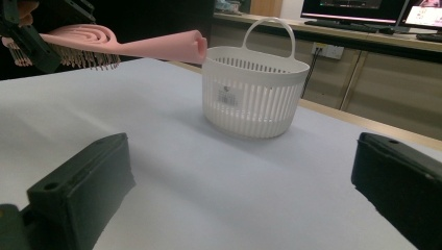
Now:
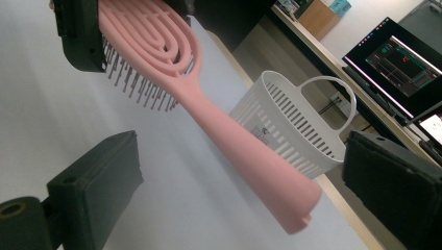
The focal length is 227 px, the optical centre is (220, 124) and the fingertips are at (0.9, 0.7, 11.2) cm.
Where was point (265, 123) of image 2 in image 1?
[222, 82]
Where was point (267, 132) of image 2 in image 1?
[228, 88]
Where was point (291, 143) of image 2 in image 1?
[250, 82]
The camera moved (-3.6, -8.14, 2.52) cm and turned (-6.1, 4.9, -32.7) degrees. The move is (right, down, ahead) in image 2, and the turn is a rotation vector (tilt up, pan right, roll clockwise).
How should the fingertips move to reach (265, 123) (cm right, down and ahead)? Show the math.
Match in image 1: (222, 82)
Lens distortion: small
Corrected for the turn = (222, 82) rotated by (6.1, -4.9, 32.7) degrees = (233, 60)
Shift in y = 60 − 123 = -63 px
Pixels from centre = 60 − 124 = -64 px
Depth = (focal length × move down − pixels from centre × move ahead) / shift = (227 × (-8.14) − (-64) × 2.52) / (-63) = (-1847.78 − (-161.28)) / (-63) = -1686.5 / (-63) = 26.8 cm
Right of the camera = (x − centre x) × depth / focal length = (265 − 220) × 26.8 / 227 = 5.3 cm
Down from the camera = (y − centre y) × depth / focal length = (123 − 124) × 26.8 / 227 = -0.1 cm
From the fingertips = (right, down, depth) − fingertips = (5.3, -0.1, 26.8) − (0.9, 0.7, 11.2) = (4.4, -0.8, 15.6) cm
Between the fingers? no
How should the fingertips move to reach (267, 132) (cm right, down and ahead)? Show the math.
Match in image 1: (228, 88)
Lens distortion: small
Corrected for the turn = (228, 88) rotated by (6.1, -4.9, 32.7) degrees = (235, 69)
Shift in y = 69 − 132 = -63 px
Pixels from centre = 69 − 124 = -55 px
Depth = (focal length × move down − pixels from centre × move ahead) / shift = (227 × (-8.14) − (-55) × 2.52) / (-63) = (-1847.78 − (-138.6)) / (-63) = -1709.18 / (-63) = 27.1 cm
Right of the camera = (x − centre x) × depth / focal length = (267 − 220) × 27.1 / 227 = 5.6 cm
Down from the camera = (y − centre y) × depth / focal length = (132 − 124) × 27.1 / 227 = 1.0 cm
From the fingertips = (right, down, depth) − fingertips = (5.6, 1.0, 27.1) − (0.9, 0.7, 11.2) = (4.7, 0.3, 15.9) cm
Between the fingers? no
